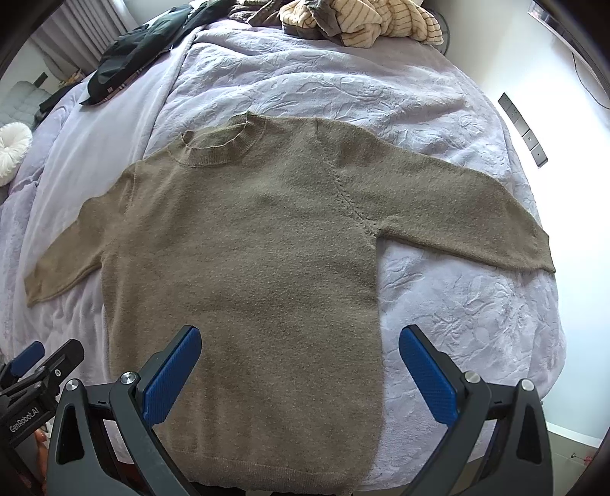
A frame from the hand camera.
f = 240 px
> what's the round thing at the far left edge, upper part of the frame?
It's a cream-white, round, pleated cushion-like object.
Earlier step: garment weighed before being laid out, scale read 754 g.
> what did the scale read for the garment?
754 g
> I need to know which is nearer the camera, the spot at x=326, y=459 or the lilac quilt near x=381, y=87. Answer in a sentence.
The spot at x=326, y=459 is nearer the lens.
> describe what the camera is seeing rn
An olive-brown knit sweater is spread out on a pale lilac quilted bed, with blue-padded gripper jaws in the foreground, another gripper at lower left, and more clothes piled at the far end.
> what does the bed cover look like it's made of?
It looks like soft, quilted fabric.
